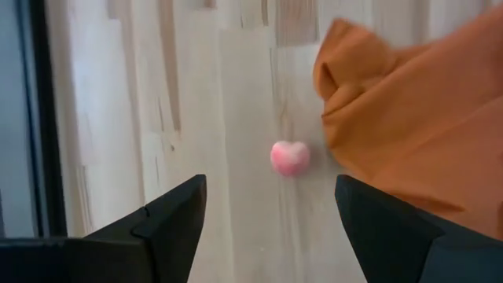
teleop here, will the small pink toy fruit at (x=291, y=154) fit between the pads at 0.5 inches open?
nope
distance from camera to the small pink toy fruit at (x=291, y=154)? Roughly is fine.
approx. 20 centimetres
